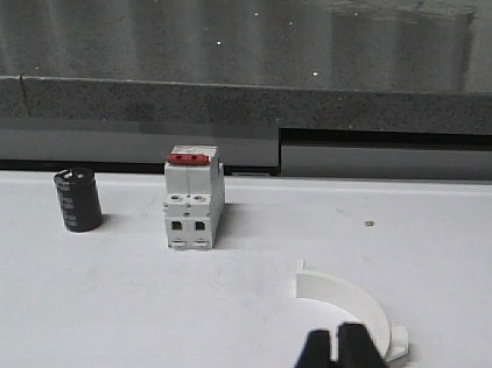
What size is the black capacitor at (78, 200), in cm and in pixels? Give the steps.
True span ≈ 5.2 cm
Opposite edges: (72, 168), (84, 231)
Span in pixels = sqrt((84 - 72)^2 + (231 - 168)^2) = 64 px
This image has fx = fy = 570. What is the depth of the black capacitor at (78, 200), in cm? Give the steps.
Depth = focal length * true span / span in pixels = 570 * 5.2 / 64 = 46.3 cm
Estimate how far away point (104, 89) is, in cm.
52.1
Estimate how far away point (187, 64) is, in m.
0.579
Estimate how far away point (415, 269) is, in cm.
45.1
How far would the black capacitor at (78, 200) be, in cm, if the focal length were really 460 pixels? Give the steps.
Depth = focal length * true span / span in pixels = 460 * 5.2 / 64 = 37.4 cm
